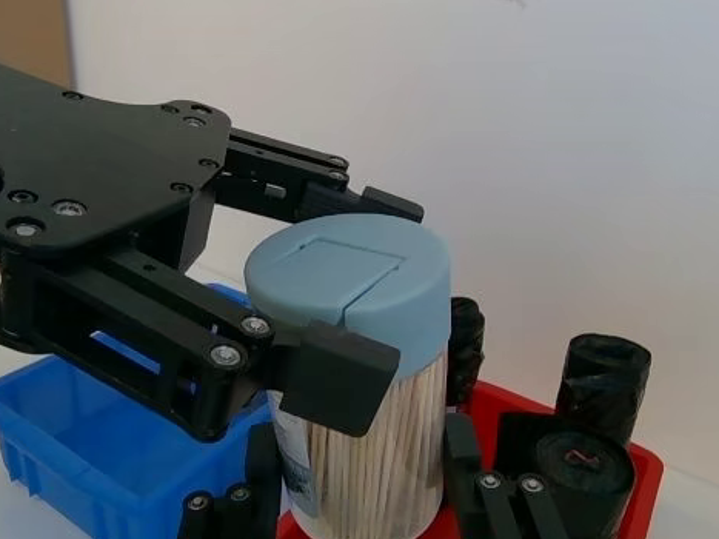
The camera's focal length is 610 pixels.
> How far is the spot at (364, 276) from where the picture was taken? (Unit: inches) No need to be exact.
5 inches
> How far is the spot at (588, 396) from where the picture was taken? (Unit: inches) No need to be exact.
14 inches
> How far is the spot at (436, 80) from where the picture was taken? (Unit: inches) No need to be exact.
21 inches
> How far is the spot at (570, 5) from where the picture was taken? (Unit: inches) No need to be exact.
18 inches
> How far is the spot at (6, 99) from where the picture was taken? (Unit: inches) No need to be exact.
5 inches
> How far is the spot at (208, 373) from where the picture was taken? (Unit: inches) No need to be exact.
4 inches
